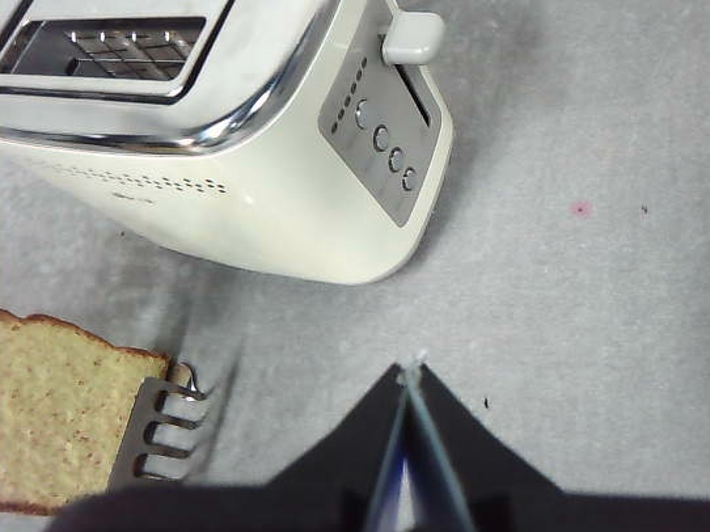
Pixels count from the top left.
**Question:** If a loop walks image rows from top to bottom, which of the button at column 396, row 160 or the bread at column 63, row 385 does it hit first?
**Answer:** The button

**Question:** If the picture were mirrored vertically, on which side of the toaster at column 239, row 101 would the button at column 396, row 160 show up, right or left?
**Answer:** Right

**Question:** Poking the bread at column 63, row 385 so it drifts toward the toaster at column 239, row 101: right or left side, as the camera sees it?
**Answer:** Left

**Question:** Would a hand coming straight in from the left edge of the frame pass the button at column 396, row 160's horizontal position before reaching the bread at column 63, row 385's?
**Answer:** No

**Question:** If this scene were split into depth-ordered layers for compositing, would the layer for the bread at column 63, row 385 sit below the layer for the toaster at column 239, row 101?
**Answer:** Yes

